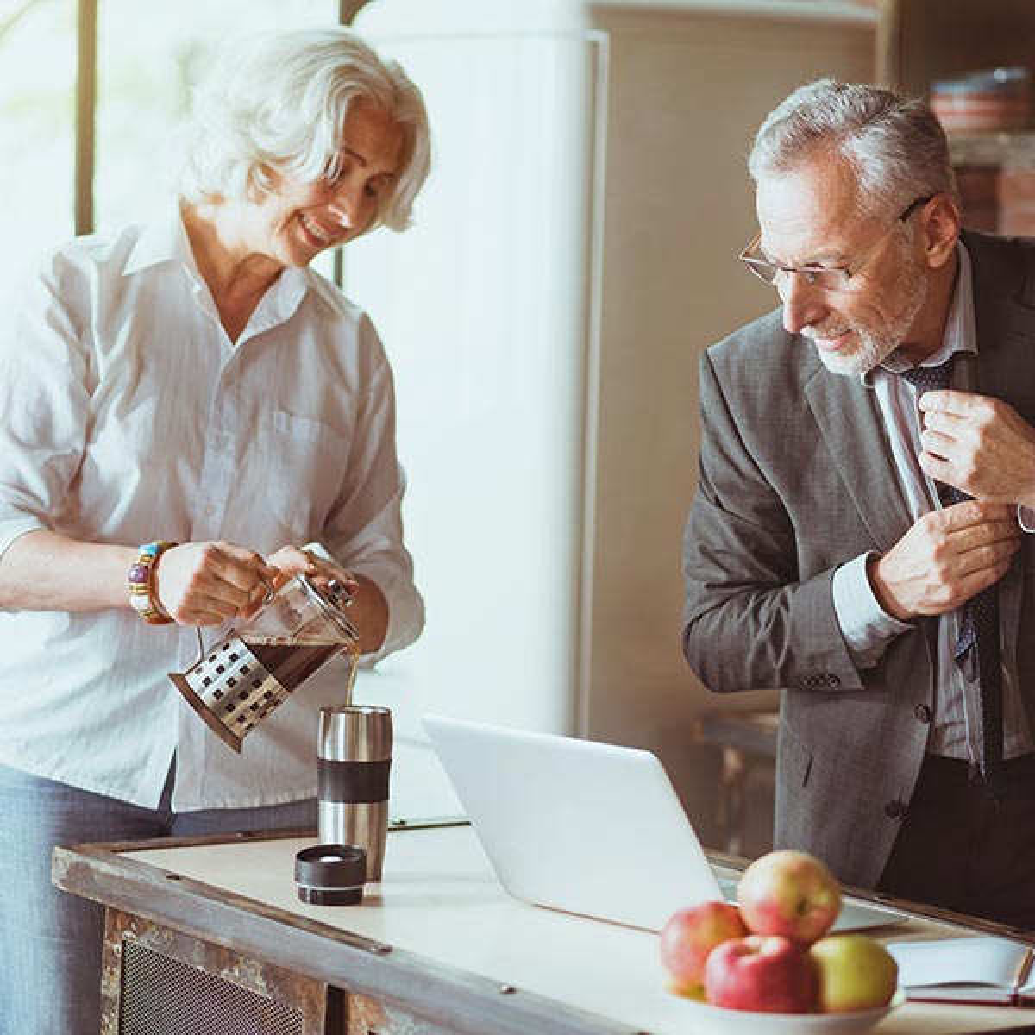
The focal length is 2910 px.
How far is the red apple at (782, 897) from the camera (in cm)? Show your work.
Edges: (736, 897), (841, 897)
Real span ≈ 8.4 cm
Apparent span = 841 - 736 = 105 px
Depth = focal length * real span / apparent span = 2910 * 8.4 / 105 = 232.8 cm
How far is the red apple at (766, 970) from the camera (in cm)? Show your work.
Edges: (703, 975), (815, 975)
Real span ≈ 8.7 cm
Apparent span = 815 - 703 = 112 px
Depth = focal length * real span / apparent span = 2910 * 8.7 / 112 = 226.0 cm
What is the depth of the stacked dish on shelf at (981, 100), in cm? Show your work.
Edges: (930, 102), (1032, 98)
Real span ≈ 16.1 cm
Apparent span = sqrt((1032 - 930)^2 + (102 - 98)^2) = 102 px
Depth = focal length * real span / apparent span = 2910 * 16.1 / 102 = 459.3 cm
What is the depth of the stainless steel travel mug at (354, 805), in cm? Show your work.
Edges: (368, 705), (368, 881)
Real span ≈ 16.8 cm
Apparent span = 881 - 705 = 176 px
Depth = focal length * real span / apparent span = 2910 * 16.8 / 176 = 277.8 cm
